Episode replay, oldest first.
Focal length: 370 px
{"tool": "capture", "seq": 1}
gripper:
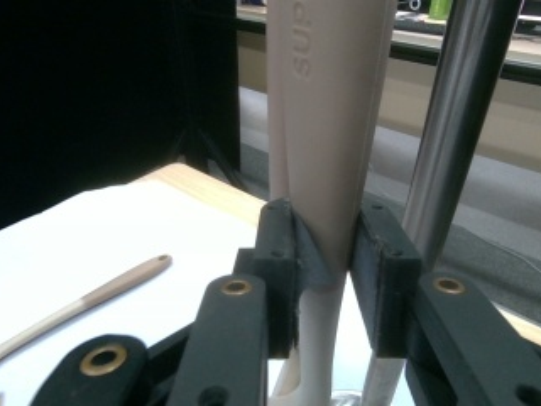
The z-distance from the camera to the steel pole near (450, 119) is 117 millimetres.
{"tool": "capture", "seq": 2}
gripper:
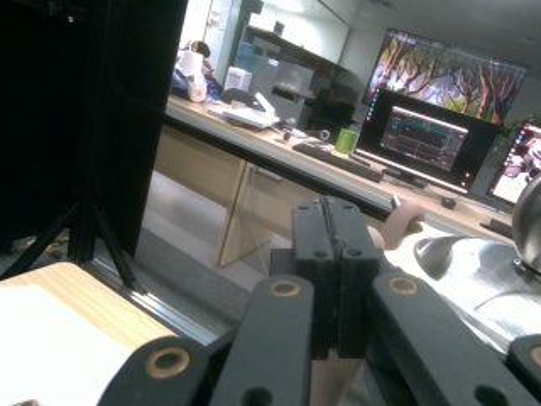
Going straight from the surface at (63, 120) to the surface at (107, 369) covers 1169 millimetres.
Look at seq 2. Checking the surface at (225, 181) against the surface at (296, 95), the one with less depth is the surface at (225, 181).
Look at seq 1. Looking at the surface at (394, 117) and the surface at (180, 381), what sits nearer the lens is the surface at (180, 381).
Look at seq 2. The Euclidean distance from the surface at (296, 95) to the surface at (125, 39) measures 3924 millimetres.
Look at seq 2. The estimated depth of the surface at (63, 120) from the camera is 1383 millimetres.
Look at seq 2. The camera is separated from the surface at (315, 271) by 81 millimetres.
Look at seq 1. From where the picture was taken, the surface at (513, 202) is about 1771 millimetres away.
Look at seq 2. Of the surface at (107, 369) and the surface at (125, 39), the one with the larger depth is the surface at (125, 39).
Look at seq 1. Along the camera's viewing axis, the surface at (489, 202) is 1770 millimetres out.
